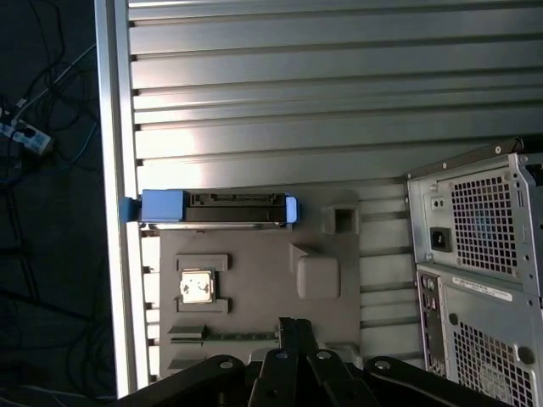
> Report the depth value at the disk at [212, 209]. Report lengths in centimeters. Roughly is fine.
22 centimeters
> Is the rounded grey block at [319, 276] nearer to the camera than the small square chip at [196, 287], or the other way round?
The rounded grey block
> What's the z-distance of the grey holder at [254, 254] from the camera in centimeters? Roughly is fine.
37 centimeters
